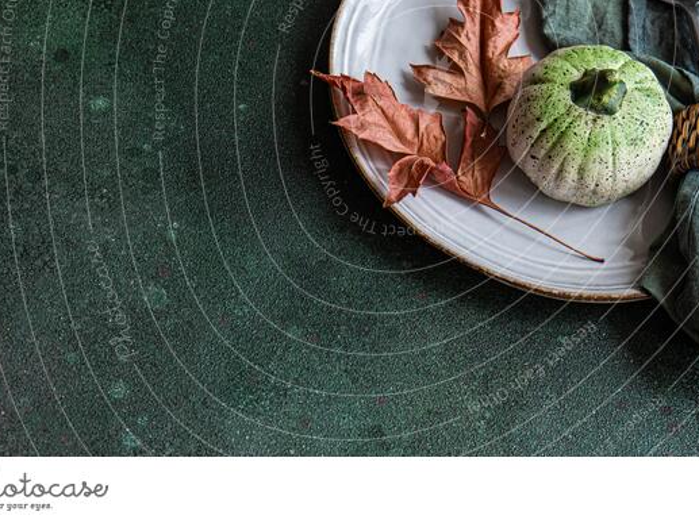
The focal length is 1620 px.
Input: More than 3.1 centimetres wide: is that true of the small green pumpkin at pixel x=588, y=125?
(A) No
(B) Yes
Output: (B) Yes
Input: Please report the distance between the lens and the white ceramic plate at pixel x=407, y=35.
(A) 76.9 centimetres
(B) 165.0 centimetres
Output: (A) 76.9 centimetres
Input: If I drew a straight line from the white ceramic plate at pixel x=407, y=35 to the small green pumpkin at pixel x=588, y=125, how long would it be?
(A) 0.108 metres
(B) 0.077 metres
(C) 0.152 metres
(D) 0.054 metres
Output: (A) 0.108 metres
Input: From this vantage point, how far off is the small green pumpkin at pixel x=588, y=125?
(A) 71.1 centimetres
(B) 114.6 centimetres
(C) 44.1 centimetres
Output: (A) 71.1 centimetres
